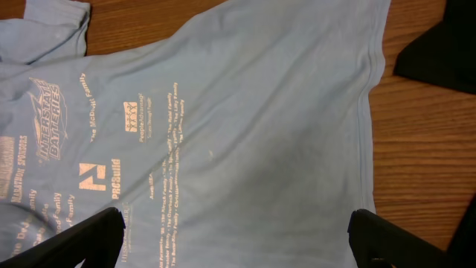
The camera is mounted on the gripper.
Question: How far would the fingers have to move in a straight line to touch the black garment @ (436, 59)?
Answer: 29.8cm

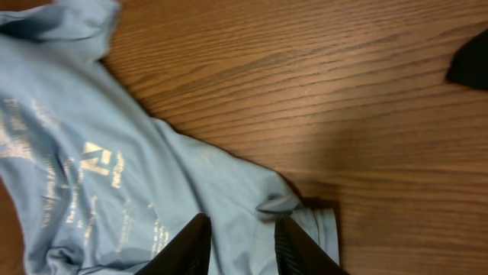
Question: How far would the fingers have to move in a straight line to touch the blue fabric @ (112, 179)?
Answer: 30.9cm

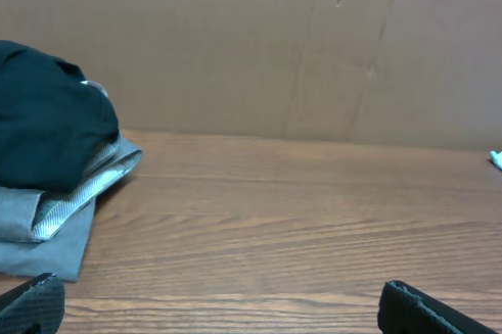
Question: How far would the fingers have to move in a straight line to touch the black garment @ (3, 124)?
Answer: 30.3cm

